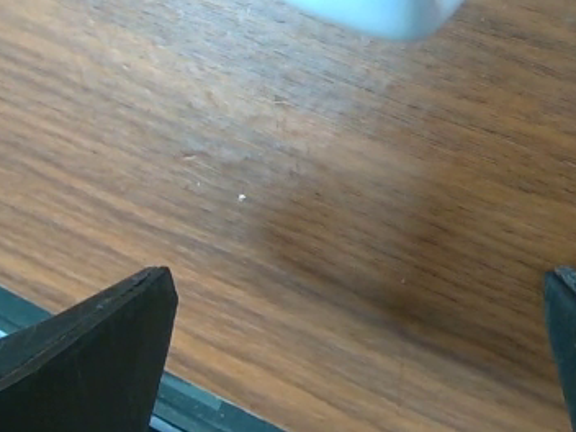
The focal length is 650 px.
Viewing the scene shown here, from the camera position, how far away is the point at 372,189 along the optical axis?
0.16 meters

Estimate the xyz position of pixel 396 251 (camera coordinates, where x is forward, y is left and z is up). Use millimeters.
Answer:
(160, -27, -9)

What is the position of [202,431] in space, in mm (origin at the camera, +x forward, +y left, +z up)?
(218, 28, -71)

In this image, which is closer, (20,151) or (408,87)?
(408,87)

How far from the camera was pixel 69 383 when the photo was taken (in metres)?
0.10

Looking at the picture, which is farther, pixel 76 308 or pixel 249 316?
pixel 249 316

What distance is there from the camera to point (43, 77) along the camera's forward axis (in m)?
0.18

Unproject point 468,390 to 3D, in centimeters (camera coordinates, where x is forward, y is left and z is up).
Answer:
(16.7, -4.8, -4.6)

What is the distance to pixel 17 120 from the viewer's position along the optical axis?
0.637ft

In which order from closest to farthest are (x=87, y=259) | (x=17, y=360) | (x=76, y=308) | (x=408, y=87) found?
(x=17, y=360), (x=76, y=308), (x=408, y=87), (x=87, y=259)

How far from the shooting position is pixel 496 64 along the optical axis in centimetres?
13.3

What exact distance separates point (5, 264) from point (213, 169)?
9.1 centimetres

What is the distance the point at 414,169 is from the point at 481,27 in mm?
36

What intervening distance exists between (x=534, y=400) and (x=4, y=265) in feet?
0.56

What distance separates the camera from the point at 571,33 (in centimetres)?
12.4

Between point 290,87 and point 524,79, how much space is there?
55mm

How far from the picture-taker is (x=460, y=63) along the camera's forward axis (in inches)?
5.34

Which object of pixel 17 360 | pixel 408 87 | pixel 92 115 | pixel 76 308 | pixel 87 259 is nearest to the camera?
pixel 17 360

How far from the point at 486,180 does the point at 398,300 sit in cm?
4.1

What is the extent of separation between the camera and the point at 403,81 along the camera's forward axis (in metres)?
0.14

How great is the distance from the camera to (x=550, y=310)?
0.14 meters

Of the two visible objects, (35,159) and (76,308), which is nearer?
(76,308)
